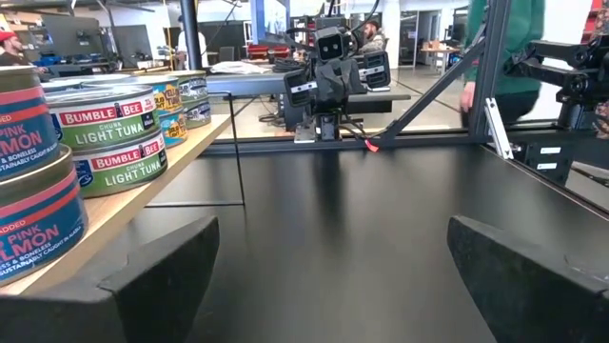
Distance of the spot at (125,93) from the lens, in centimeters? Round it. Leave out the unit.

21

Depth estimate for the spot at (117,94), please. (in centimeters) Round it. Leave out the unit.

21

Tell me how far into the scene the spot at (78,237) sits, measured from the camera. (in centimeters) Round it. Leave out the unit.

16

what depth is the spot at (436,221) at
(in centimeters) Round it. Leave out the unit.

42

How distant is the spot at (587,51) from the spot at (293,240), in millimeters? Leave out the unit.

737

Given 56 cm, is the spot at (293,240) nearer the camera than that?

Yes

